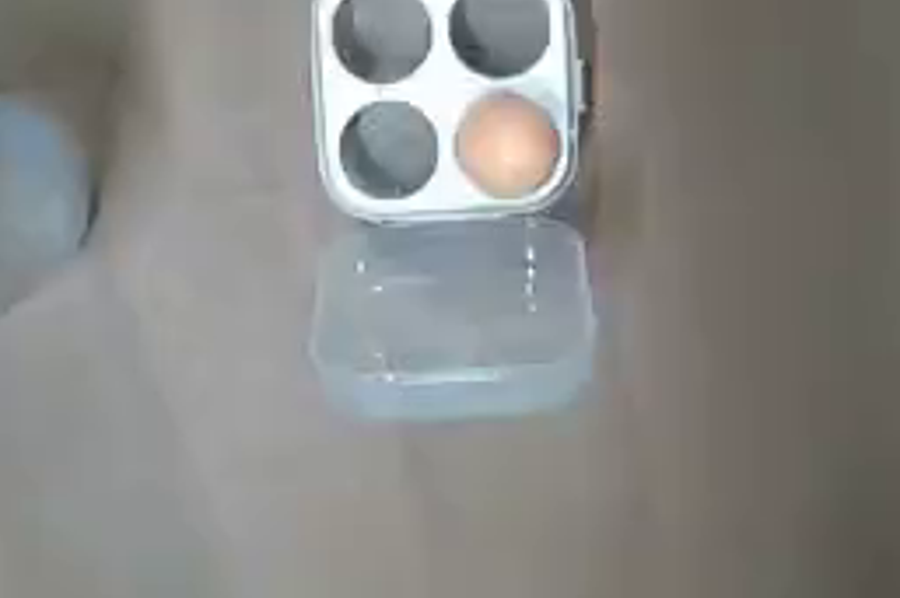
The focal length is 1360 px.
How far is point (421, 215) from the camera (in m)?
0.552
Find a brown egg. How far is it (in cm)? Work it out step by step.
Location: (509, 138)
Edges: (471, 110), (545, 184)
Size in the image = √((545 - 471)² + (184 - 110)²) = 105 px
Actual size ≈ 4.1 cm
Distance from the camera = focal length × actual size / size in the image = 1360 × 4.1 / 105 = 53.1 cm
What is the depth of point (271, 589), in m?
0.620
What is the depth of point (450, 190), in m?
0.547
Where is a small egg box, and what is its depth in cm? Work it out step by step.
Location: (414, 40)
Edges: (317, 97), (582, 77)
Size in the image = √((582 - 317)² + (97 - 77)²) = 266 px
Actual size ≈ 10.5 cm
Distance from the camera = focal length × actual size / size in the image = 1360 × 10.5 / 266 = 53.7 cm
